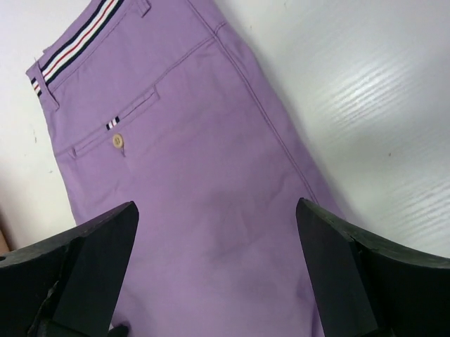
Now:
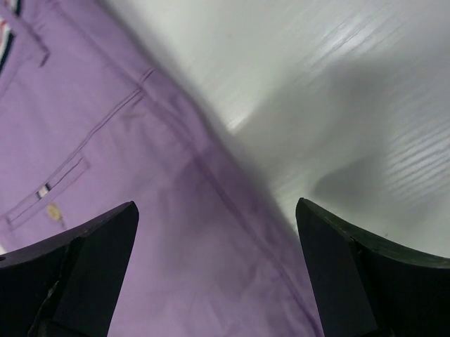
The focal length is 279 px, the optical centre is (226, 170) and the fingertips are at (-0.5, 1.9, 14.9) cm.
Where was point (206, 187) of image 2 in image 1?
[253, 113]
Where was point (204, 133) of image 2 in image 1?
[257, 71]
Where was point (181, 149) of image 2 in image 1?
[238, 82]
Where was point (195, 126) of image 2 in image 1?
[251, 66]
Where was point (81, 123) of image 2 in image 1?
[161, 62]
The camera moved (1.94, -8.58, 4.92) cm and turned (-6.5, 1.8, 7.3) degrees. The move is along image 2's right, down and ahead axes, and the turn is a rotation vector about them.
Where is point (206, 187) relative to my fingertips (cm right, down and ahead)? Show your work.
In image 1: (253, 113)
Lens distortion: small
Corrected for the turn = (253, 113) rotated by (6.5, -1.8, -7.3) degrees = (235, 77)
Disparity in y = 77 - 187 = -110 px
Pixels from centre = 77 - 170 = -93 px
Depth = (focal length * move down - pixels from centre * move ahead) / disparity = (279 * (-8.58) - (-93) * 4.92) / (-110) = (-2393.82 - (-457.56)) / (-110) = -1936.26 / (-110) = 17.6 cm
Right of the camera = (x - centre x) * depth / focal length = (206 - 226) * 17.6 / 279 = -1.3 cm
Down from the camera = (y - centre y) * depth / focal length = (187 - 170) * 17.6 / 279 = 1.1 cm
Offset = (right, down, depth) - fingertips = (-1.3, 1.1, 17.6) - (-0.5, 1.9, 14.9) = (-0.8, -0.8, 2.7) cm
Between the fingers? no
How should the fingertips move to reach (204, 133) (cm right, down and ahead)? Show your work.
In image 1: (257, 71)
Lens distortion: small
Corrected for the turn = (257, 71) rotated by (6.5, -1.8, -7.3) degrees = (234, 31)
Disparity in y = 31 - 133 = -102 px
Pixels from centre = 31 - 170 = -139 px
Depth = (focal length * move down - pixels from centre * move ahead) / disparity = (279 * (-8.58) - (-139) * 4.92) / (-102) = (-2393.82 - (-683.88)) / (-102) = -1709.94 / (-102) = 16.8 cm
Right of the camera = (x - centre x) * depth / focal length = (204 - 226) * 16.8 / 279 = -1.3 cm
Down from the camera = (y - centre y) * depth / focal length = (133 - 170) * 16.8 / 279 = -2.2 cm
Offset = (right, down, depth) - fingertips = (-1.3, -2.2, 16.8) - (-0.5, 1.9, 14.9) = (-0.8, -4.1, 1.9) cm
Between the fingers? no
